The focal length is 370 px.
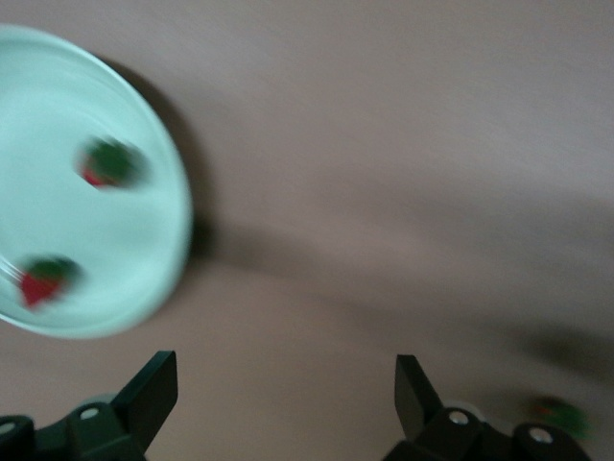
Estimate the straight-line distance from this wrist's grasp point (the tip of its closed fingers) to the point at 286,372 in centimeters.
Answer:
13.7

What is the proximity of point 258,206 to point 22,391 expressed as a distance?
10.66 inches

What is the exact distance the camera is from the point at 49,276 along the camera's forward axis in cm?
26.8

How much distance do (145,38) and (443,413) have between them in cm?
25.8

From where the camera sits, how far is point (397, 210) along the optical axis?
252 mm

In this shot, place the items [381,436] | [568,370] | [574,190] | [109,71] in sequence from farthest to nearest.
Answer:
[381,436], [568,370], [574,190], [109,71]

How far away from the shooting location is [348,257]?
26.3cm

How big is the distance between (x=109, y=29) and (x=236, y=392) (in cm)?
27.5

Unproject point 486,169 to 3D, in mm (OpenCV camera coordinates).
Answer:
(115, -42, 240)

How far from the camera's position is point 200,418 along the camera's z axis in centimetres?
31.3

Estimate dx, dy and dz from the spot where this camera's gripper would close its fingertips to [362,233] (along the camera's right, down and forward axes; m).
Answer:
(0.046, -0.063, 0.094)

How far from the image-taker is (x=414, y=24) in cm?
22.0

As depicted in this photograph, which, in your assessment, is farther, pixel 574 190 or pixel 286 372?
pixel 286 372

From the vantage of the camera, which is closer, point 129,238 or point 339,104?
point 339,104

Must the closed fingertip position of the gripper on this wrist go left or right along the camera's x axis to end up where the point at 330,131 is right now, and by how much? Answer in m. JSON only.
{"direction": "right", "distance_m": 0.024}

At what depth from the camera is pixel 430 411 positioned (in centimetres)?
11.4

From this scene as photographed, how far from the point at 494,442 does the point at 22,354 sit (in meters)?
0.360

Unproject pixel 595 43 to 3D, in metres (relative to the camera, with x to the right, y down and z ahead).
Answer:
(0.167, -0.111, 0.216)

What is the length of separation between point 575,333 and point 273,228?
231 mm

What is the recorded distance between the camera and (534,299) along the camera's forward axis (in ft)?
0.860

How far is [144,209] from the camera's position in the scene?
25.7 cm

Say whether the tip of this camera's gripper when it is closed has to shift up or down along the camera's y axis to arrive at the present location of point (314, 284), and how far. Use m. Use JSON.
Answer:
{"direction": "up", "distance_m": 0.026}

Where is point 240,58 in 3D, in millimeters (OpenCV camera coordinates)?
(-44, -110, 232)

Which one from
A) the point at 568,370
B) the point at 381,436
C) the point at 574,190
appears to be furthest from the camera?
the point at 381,436

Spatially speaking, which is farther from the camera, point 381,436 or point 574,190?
point 381,436

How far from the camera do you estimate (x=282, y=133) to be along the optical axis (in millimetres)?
243

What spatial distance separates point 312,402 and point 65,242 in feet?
0.738
